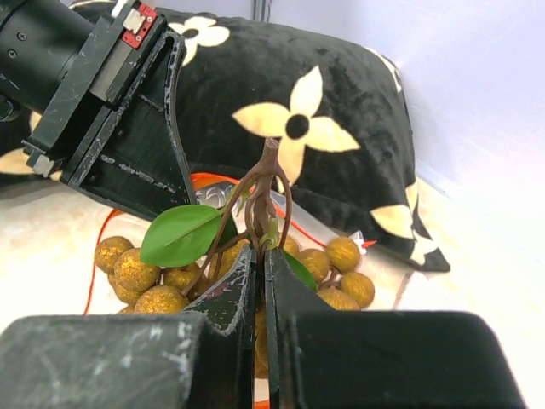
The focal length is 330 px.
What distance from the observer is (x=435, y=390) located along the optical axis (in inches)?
1.17

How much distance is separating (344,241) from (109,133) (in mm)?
140

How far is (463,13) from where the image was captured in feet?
1.63

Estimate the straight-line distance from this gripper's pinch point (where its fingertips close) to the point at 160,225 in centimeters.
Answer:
4.8

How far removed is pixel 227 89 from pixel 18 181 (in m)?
0.32

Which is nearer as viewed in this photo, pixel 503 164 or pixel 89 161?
pixel 89 161

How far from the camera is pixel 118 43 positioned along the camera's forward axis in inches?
6.10

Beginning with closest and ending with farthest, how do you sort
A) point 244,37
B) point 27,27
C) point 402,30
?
point 27,27 → point 244,37 → point 402,30

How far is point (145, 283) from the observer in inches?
6.09

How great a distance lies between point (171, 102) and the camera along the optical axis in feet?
0.60

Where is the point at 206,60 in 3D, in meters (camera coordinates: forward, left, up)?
(0.434, 0.086, 0.192)

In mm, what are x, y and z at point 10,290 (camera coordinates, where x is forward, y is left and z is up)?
(392, 312, -100)

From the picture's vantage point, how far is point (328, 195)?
17.86 inches

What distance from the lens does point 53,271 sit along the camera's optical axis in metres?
0.42

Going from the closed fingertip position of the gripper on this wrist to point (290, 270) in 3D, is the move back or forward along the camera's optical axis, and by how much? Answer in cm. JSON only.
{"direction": "back", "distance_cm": 3.8}

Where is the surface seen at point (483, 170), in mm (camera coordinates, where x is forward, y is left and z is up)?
(557, -356, 61)

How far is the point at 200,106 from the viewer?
434 millimetres

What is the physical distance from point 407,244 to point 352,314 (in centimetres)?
43.0

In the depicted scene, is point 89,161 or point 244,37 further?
point 244,37

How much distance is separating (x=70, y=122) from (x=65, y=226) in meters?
0.37

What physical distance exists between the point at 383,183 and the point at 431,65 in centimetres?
27.9

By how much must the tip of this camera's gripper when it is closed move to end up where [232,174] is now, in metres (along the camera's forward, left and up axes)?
(0.323, 0.052, 0.067)

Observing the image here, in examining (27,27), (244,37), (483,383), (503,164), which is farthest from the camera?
(503,164)

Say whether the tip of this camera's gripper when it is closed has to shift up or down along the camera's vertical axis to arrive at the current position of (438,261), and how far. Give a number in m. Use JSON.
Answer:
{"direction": "down", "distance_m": 0.057}

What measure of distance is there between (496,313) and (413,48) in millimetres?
444

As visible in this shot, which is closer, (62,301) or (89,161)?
(89,161)

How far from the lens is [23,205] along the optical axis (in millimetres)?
478
